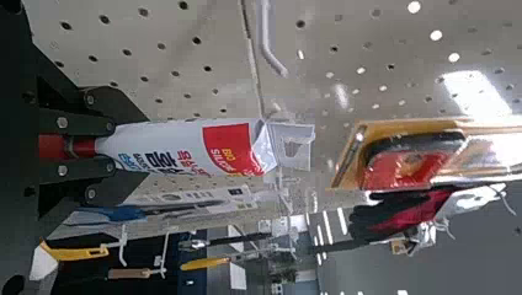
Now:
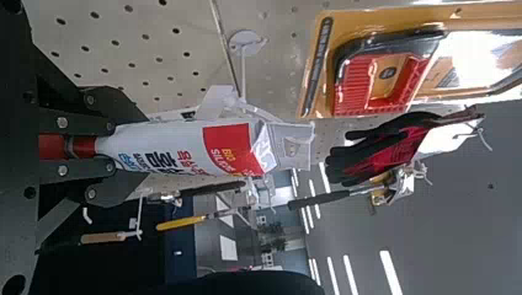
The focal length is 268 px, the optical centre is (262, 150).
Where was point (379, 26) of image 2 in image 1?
[407, 130]
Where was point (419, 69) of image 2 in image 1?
[441, 160]
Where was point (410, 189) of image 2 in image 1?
[432, 240]
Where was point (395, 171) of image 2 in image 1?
[416, 224]
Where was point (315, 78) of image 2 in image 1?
[348, 163]
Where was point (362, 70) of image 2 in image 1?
[390, 161]
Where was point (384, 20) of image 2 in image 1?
[411, 126]
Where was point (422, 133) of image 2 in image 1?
[445, 195]
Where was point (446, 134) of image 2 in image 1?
[468, 196]
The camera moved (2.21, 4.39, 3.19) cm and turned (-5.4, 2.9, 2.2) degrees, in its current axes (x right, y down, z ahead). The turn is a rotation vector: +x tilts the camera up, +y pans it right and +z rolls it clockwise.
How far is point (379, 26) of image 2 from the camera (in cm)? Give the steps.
In image 1: (407, 130)
Lens distortion: small
With the camera's turn undone = (407, 130) rotated by (5.4, -2.9, -2.2) degrees = (390, 100)
Disparity in y = 100 - 26 = 74 px
Pixels from centre = 100 - 150 = -50 px
Depth = (focal length * move down - pixels from centre * move ahead) / disparity = (268 * 4.39 - (-50) * 3.19) / 74 = (1176.52 - (-159.5)) / 74 = 1336.02 / 74 = 18.1 cm
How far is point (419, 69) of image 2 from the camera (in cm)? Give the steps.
In image 1: (441, 160)
Lens distortion: small
With the camera's turn undone = (441, 160) rotated by (5.4, -2.9, -2.2) degrees = (422, 128)
Disparity in y = 128 - 69 = 59 px
Pixels from centre = 128 - 150 = -22 px
Depth = (focal length * move down - pixels from centre * move ahead) / disparity = (268 * 4.39 - (-22) * 3.19) / 59 = (1176.52 - (-70.18)) / 59 = 1246.7 / 59 = 21.1 cm
